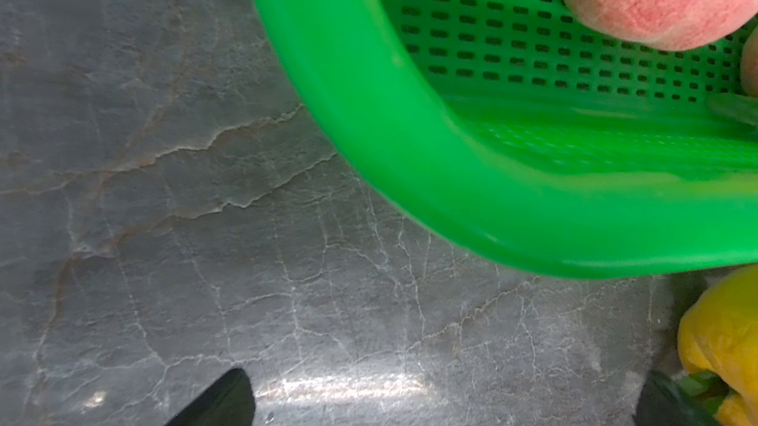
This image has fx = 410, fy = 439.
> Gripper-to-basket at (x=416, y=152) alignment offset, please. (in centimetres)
0.3 to the left, 6.1 up
